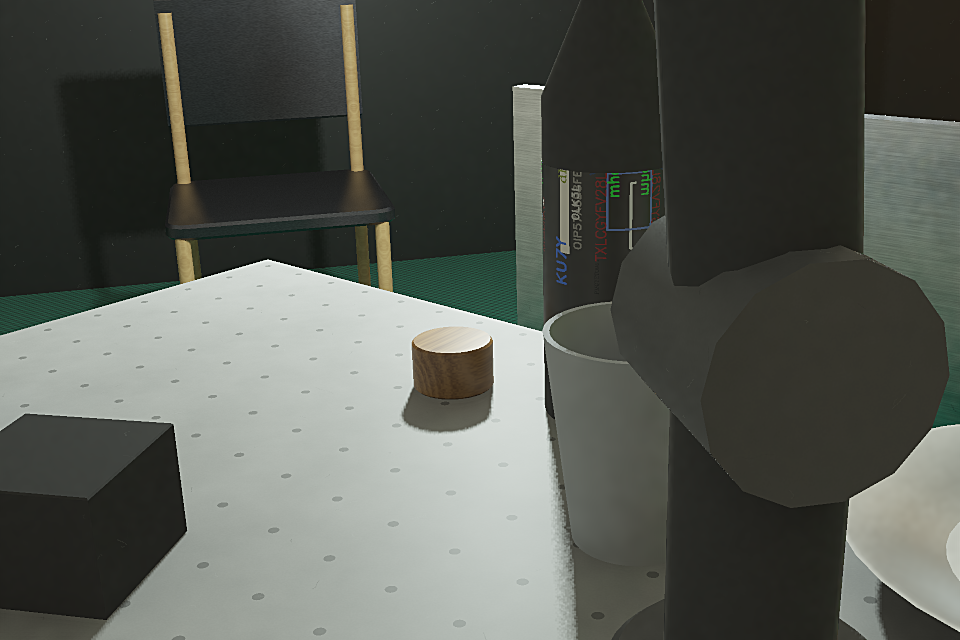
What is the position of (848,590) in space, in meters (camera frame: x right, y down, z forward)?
(0.159, 0.117, 0.494)

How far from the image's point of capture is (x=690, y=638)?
37.1 cm

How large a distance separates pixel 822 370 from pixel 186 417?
46.6 centimetres

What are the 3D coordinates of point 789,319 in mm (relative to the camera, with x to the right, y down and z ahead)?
(83, 0, 308)

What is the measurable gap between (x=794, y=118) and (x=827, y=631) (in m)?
0.168

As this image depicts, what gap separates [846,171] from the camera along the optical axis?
31.5 cm

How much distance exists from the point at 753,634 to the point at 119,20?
311.5 centimetres

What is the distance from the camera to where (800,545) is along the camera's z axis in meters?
0.348

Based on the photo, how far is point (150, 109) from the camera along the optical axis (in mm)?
3224

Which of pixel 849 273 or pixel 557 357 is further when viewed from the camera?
pixel 557 357

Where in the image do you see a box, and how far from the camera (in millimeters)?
[84, 511], 472 millimeters

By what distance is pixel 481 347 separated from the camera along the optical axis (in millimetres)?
702

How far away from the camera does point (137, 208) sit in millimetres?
3303

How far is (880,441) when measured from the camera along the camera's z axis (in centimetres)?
32.7

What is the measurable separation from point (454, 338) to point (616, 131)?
0.610 feet

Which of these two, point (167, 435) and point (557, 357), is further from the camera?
point (167, 435)

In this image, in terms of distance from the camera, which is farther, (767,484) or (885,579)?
(885,579)

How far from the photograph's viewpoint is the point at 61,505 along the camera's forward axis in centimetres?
47.3
